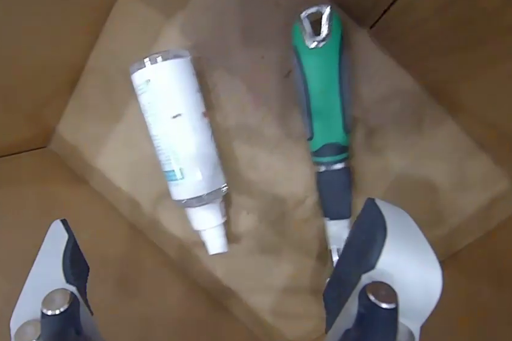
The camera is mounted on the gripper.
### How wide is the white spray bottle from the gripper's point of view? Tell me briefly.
Best guess: 3.8 cm.

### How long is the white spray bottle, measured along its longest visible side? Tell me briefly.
13.9 cm.

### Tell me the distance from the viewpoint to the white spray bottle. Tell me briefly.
I'd estimate 17.9 cm.

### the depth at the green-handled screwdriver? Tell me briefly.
Approximately 16.3 cm.

